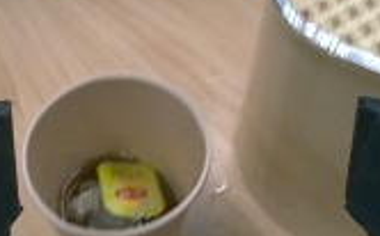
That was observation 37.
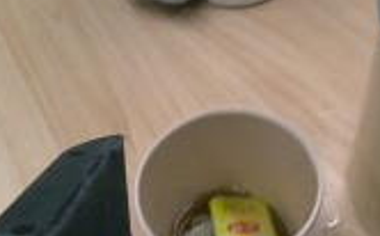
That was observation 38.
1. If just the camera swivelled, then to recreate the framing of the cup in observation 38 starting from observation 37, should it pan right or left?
Left.
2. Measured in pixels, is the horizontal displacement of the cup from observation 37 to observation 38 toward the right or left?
Right.
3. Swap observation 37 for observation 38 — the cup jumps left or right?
Right.
